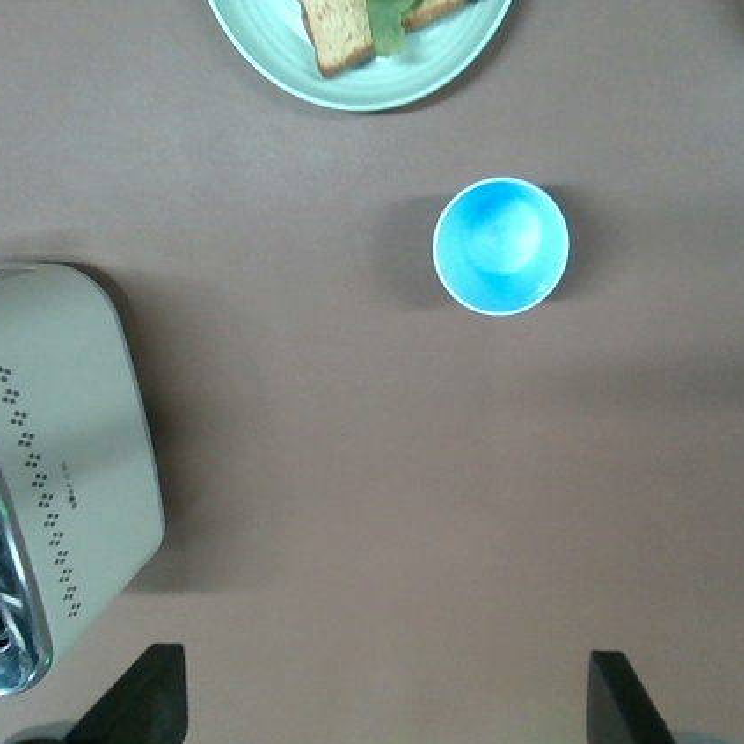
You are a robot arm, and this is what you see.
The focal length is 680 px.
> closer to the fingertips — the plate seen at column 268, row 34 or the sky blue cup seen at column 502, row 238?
the sky blue cup
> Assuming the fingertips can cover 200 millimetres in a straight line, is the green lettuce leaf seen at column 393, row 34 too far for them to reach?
yes
